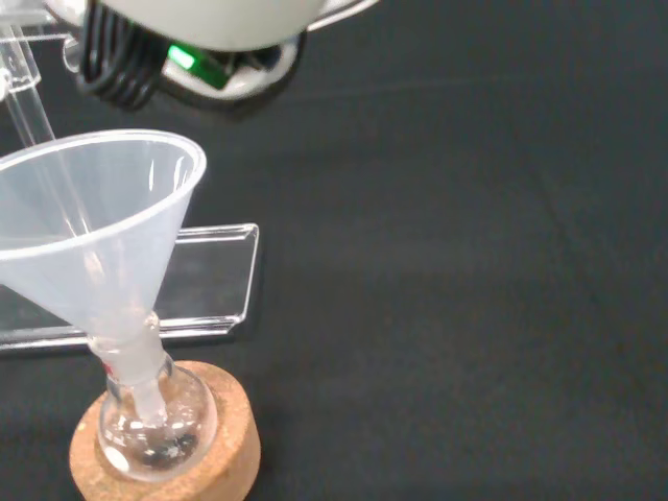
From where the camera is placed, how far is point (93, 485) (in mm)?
264

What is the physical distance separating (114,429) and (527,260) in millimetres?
257

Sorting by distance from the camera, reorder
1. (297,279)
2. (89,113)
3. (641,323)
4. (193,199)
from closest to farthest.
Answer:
(641,323), (297,279), (193,199), (89,113)

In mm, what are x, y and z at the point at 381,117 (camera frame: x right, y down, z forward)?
(39, -119, 564)

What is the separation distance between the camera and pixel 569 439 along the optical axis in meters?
0.296

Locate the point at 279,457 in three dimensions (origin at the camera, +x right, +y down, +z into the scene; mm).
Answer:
(-27, 97, 302)

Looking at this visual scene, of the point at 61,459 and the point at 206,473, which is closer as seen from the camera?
the point at 206,473

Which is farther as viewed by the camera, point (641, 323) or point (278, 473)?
point (641, 323)

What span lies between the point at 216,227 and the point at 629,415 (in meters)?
0.284

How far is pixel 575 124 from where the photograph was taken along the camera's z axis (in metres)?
0.521

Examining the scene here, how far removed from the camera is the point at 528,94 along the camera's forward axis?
0.572 meters

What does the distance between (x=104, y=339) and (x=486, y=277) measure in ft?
0.770

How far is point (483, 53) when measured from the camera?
2.140 ft

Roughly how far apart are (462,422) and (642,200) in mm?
224

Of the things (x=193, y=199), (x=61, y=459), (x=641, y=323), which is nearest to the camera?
(x=61, y=459)

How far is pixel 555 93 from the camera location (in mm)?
569

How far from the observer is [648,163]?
0.468 m

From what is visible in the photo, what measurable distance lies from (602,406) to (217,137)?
0.389 metres

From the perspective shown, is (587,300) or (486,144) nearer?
(587,300)

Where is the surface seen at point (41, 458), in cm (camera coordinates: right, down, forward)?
(-14.4, 10.1, 31.4)

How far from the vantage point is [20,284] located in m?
0.192

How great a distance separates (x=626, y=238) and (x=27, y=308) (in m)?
0.375

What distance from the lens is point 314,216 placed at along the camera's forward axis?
0.455 metres
